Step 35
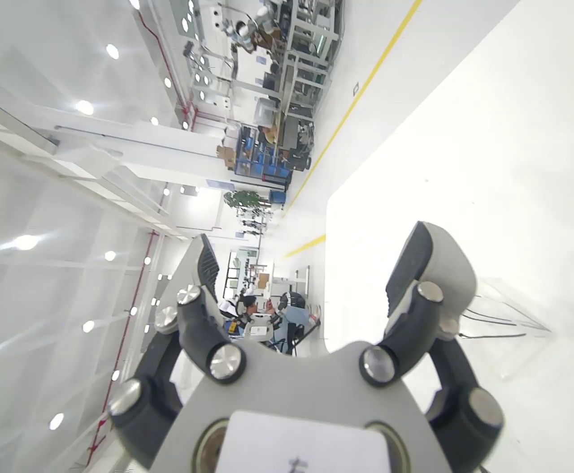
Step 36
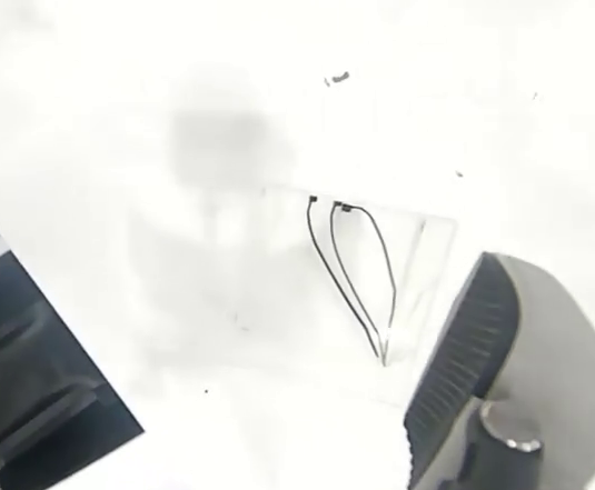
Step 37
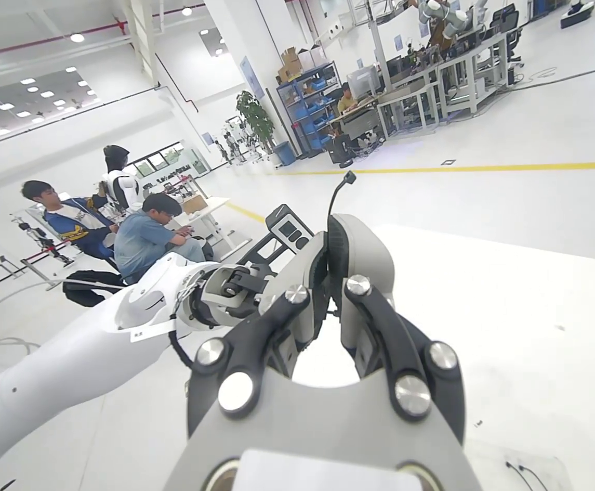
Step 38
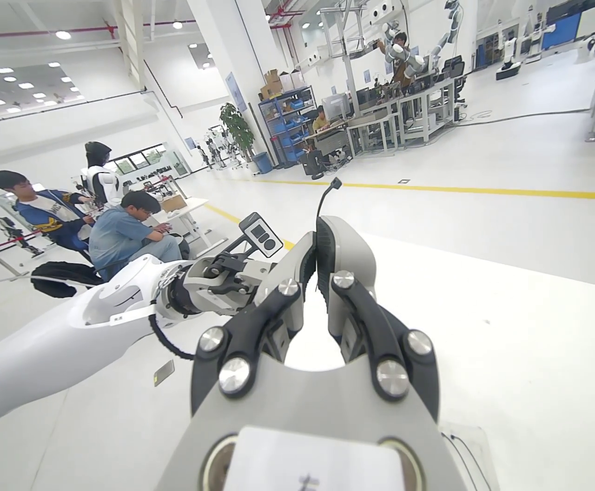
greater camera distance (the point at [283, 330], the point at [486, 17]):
the point at [486, 17]
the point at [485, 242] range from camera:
1.5m
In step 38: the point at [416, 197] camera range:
2.3m
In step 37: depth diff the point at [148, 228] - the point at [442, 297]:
1.6m
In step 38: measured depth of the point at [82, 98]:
5.1m
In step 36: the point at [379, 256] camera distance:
0.3m
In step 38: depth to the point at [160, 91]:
5.8m
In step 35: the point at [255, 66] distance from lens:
4.5m
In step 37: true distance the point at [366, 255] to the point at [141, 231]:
2.3m
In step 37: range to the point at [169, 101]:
6.2m
